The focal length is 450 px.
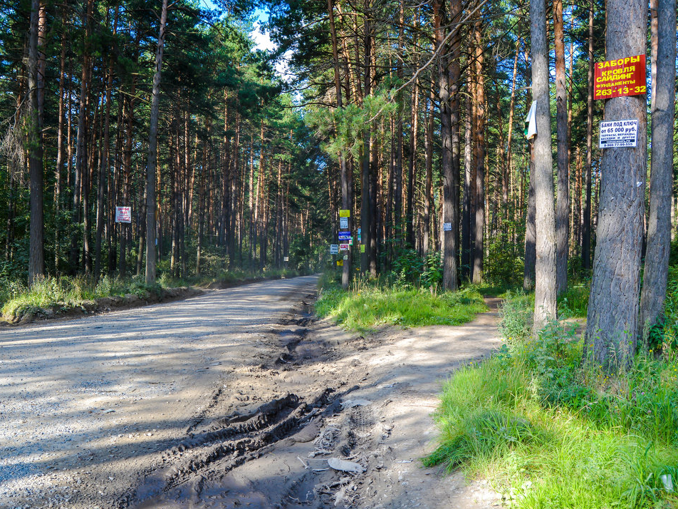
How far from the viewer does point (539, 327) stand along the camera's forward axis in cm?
675

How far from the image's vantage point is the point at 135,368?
23.6 feet

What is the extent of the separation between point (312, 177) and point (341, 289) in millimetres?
23571

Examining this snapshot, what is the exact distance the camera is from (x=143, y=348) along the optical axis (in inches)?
336

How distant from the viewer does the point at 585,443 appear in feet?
12.4

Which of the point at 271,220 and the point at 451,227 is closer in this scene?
the point at 451,227

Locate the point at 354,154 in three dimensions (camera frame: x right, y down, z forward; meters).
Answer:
(0.36, -2.47, 11.35)

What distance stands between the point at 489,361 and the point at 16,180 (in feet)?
62.1

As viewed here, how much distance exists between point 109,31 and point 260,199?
117 ft

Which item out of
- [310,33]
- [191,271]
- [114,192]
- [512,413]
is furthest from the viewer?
[191,271]

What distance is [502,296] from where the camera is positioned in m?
18.6

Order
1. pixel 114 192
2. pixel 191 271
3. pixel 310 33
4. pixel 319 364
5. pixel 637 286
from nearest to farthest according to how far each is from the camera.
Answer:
pixel 637 286 < pixel 319 364 < pixel 310 33 < pixel 114 192 < pixel 191 271

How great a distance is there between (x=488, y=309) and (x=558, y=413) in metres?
11.2

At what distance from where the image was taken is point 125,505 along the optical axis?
11.6ft

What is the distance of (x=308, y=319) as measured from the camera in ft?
50.4

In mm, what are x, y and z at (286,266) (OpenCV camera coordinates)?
(-6880, 1643, 58531)

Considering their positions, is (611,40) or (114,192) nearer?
(611,40)

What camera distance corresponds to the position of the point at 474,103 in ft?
75.8

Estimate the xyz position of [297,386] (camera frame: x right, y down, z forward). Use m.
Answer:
(-0.70, 2.18, 7.40)

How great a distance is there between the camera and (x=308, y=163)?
118 feet

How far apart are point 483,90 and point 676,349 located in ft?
68.5

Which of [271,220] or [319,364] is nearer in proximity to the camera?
[319,364]

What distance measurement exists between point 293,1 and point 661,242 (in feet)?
53.4
